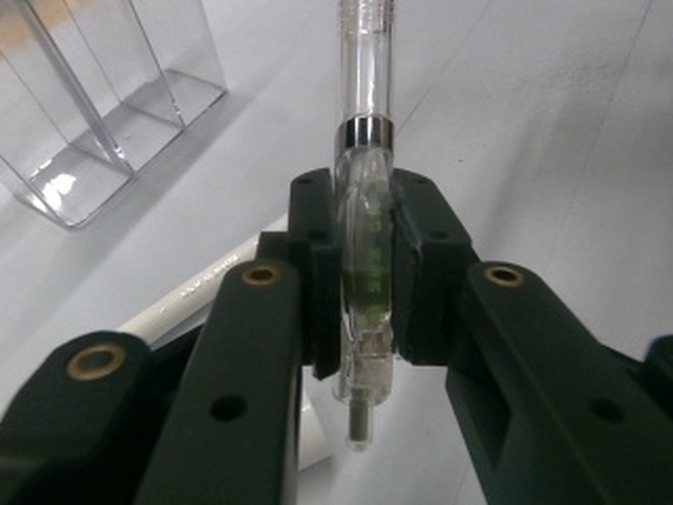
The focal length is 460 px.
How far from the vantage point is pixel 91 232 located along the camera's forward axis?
0.732 feet

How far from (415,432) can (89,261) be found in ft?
0.541

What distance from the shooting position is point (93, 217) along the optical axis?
22.8 cm

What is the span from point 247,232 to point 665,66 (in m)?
0.252

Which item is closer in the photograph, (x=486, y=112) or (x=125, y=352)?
(x=125, y=352)

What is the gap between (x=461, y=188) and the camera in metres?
0.221

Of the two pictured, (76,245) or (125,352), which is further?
(76,245)

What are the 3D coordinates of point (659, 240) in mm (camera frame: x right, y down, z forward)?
(137, -5, 195)

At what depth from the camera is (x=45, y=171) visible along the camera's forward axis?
19.9 cm

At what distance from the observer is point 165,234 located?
8.61 inches

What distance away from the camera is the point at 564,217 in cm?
20.6

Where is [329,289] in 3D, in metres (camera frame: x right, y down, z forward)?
(-0.001, 0.007, 0.085)

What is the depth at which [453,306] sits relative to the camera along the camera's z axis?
8.9 cm

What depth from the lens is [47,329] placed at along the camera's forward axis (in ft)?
0.635

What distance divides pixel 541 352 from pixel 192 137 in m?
0.237

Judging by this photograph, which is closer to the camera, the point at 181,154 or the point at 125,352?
the point at 125,352

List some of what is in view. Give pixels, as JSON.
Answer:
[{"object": "clear pen", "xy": [362, 211]}]

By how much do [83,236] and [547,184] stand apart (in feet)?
0.745
